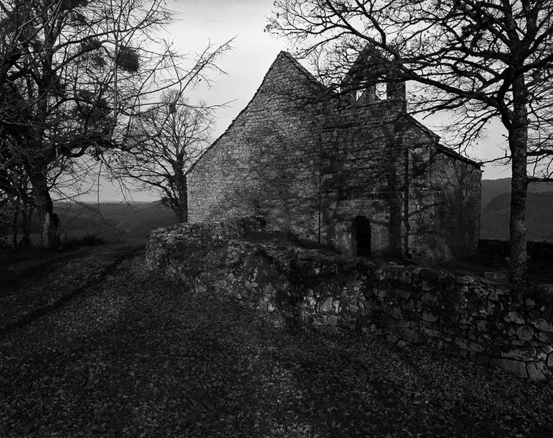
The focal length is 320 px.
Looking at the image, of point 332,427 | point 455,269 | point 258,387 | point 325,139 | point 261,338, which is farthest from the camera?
point 325,139

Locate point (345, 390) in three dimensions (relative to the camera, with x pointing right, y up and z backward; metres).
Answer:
(1.06, -2.62, -4.84)

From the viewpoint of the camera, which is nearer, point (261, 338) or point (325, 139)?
point (261, 338)

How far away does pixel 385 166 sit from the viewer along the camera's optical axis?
42.0ft

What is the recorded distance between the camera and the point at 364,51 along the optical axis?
8.62 metres

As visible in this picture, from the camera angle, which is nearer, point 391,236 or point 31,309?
point 31,309

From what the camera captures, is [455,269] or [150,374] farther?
[455,269]

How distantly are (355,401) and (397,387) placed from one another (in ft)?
2.65

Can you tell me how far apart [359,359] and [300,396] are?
145 centimetres

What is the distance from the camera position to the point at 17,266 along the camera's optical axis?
11578 millimetres

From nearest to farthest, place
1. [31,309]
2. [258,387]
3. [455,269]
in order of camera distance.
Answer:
[258,387], [31,309], [455,269]

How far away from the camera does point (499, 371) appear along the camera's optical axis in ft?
16.2

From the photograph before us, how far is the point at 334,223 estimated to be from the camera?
1405 centimetres

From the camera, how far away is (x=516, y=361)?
4.88 meters

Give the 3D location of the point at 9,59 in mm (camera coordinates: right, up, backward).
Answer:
(-3700, 2209, -4383)

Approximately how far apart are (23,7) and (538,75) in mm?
10296

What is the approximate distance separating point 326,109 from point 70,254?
12692mm

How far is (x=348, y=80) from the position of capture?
9508mm

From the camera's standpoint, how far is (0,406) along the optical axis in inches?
177

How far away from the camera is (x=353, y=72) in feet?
29.3

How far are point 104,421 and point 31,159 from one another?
4.17 meters

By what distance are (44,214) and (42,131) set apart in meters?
11.7

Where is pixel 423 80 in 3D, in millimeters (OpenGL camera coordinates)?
(3897, 3674, -8406)
